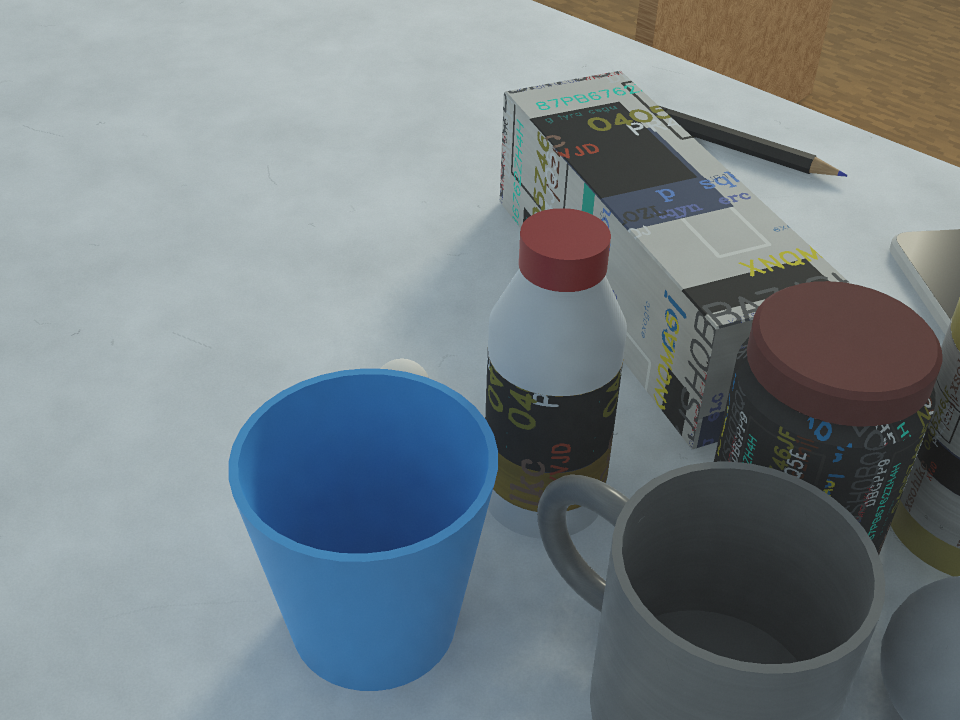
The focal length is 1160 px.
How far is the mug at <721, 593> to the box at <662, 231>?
0.159 m
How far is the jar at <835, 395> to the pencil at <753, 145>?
0.327 m
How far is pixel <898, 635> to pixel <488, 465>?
0.142 m
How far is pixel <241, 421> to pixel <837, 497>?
0.245 m
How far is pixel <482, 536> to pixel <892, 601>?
0.154 m
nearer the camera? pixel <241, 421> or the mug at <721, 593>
the mug at <721, 593>
